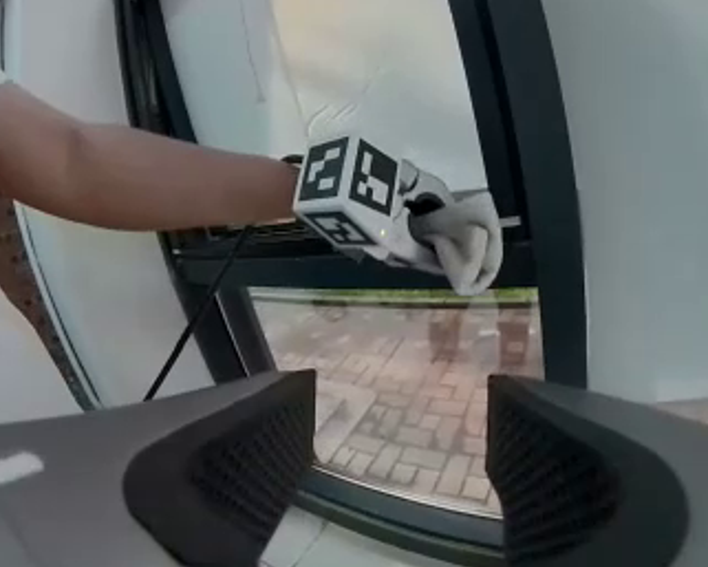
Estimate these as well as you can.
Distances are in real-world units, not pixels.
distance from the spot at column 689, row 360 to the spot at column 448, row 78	61.2 cm
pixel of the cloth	column 468, row 237
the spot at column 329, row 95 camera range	55.2 cm
